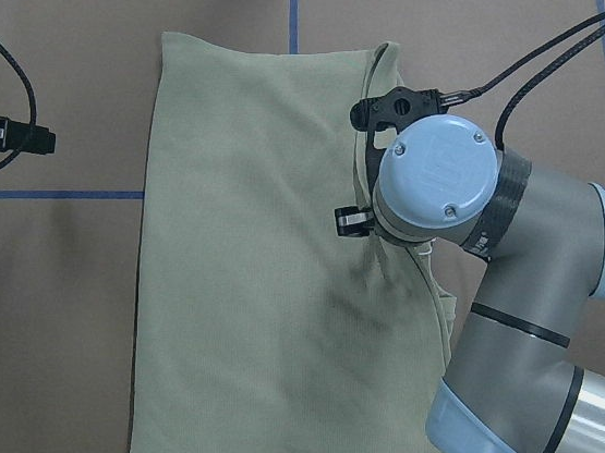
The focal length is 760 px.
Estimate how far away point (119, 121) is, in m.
0.934
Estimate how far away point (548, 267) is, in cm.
53.1
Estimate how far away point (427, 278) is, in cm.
83.0
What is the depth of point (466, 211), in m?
0.514
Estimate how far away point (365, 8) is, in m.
1.000
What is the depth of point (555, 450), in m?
0.531
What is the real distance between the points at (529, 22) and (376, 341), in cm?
48.4
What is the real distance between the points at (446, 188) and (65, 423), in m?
0.500
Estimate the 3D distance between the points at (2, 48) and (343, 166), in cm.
46.4
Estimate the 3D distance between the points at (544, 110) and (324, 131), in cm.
27.4
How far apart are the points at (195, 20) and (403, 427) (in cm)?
58.3
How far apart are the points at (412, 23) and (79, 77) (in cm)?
43.2
